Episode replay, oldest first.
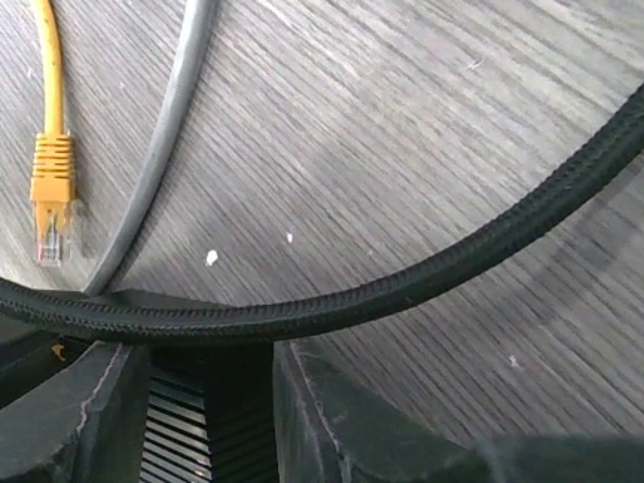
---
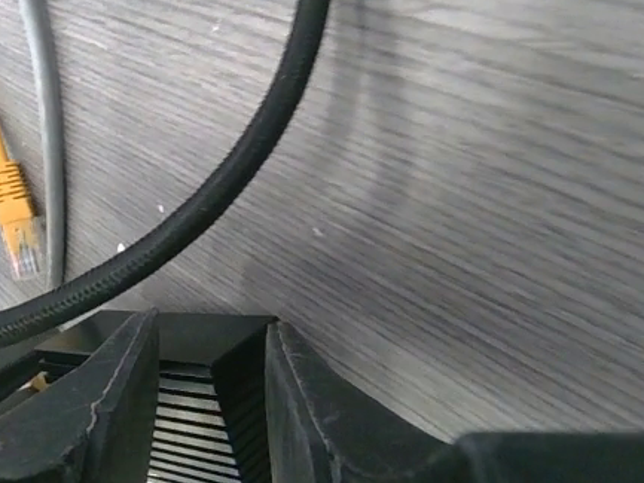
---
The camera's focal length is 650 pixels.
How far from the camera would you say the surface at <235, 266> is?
16.9 centimetres

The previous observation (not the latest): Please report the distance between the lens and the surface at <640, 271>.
10.7 centimetres

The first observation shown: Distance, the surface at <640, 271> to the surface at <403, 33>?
5.9 centimetres

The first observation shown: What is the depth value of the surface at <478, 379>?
12.6 centimetres

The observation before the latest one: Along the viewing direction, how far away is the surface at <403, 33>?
12.8 centimetres

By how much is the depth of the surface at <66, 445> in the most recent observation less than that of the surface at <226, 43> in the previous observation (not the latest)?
8.8 centimetres

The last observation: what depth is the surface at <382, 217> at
13.6 centimetres

